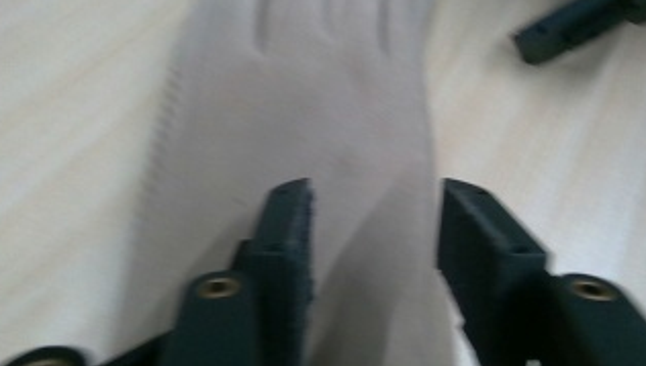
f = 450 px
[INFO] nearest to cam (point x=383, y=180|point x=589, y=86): point x=383, y=180
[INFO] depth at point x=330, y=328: 0.130m
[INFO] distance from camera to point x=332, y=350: 0.126m
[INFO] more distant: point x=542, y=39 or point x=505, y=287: point x=542, y=39
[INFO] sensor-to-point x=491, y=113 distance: 0.189m
